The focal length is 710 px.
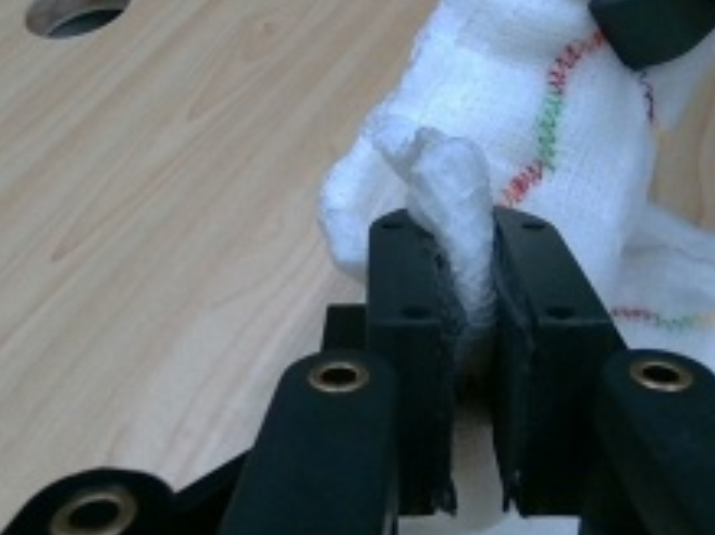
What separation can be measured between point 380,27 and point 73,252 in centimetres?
15.5

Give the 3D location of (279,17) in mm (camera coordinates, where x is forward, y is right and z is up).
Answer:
(320, -34, 110)

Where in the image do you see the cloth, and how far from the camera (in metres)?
[533, 106], 0.134 metres

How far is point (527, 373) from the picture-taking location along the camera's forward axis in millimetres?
79

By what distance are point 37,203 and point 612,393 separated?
9.51 inches

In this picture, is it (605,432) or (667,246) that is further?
(667,246)

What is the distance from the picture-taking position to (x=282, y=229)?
24.0cm

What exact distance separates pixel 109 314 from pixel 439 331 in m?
0.171

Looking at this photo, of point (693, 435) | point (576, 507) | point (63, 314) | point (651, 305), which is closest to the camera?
point (693, 435)

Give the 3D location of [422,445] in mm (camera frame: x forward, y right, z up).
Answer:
(82, 8, -21)

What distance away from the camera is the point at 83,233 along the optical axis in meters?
0.251

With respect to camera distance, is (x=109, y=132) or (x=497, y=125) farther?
(x=109, y=132)

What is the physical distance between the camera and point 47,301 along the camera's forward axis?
23.4 centimetres

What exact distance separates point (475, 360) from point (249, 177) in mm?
176

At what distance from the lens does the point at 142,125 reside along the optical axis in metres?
0.284

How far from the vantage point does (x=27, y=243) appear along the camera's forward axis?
252 millimetres

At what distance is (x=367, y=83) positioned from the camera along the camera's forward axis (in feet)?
0.929

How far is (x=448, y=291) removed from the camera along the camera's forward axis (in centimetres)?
9.7
